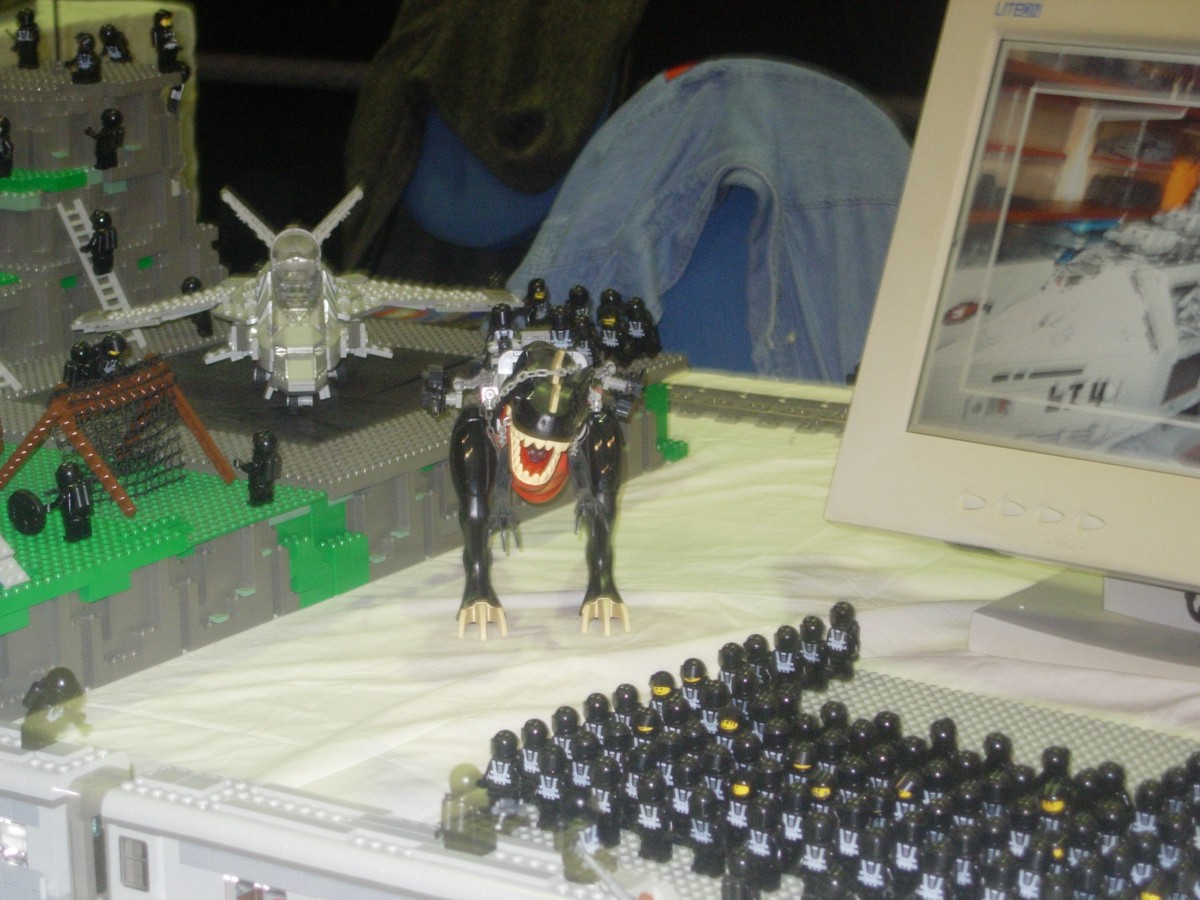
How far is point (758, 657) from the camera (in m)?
2.088
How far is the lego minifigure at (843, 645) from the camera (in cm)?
214.6
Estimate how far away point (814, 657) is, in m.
2.118
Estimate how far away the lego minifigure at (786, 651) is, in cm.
210.8
